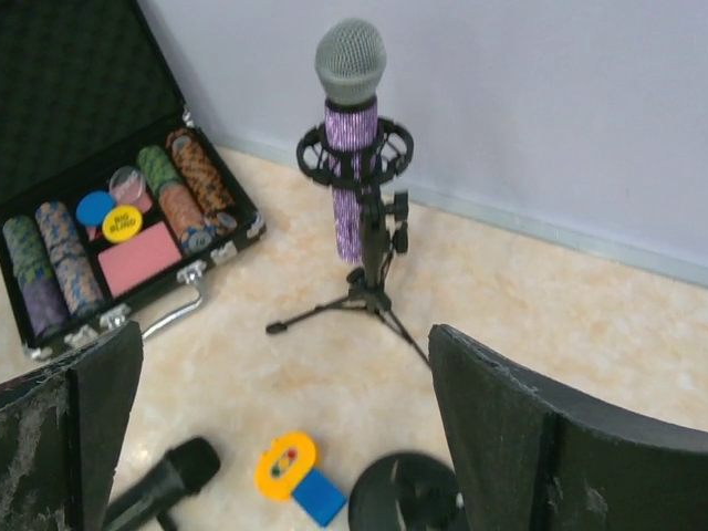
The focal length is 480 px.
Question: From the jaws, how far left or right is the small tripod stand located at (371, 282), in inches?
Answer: For the small tripod stand located at (371, 282): 2.8 inches right.

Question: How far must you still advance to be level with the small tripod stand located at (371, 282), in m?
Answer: Around 0.195 meters forward.

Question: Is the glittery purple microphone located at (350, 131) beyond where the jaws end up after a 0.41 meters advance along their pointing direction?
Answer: nope

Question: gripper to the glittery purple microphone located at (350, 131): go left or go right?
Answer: Right, I think.

